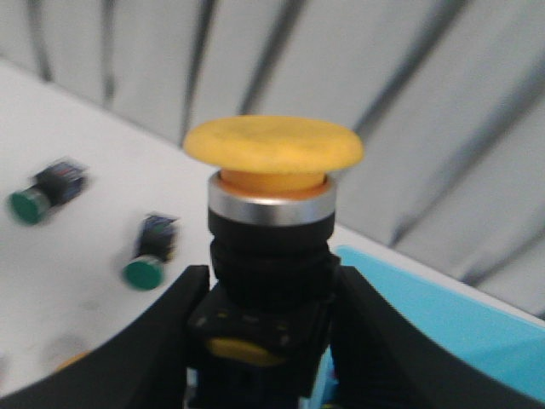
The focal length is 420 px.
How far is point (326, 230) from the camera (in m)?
0.10
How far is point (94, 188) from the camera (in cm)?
49.1
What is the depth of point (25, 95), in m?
0.56
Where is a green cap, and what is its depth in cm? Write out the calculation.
Pixel: (142, 272)
Edges: (123, 272), (162, 272)
Span in the image = 162 - 123 = 39 px
Real span: about 3.7 cm
Distance = focal length * real span / span in the image = 420 * 3.7 / 39 = 39.8 cm
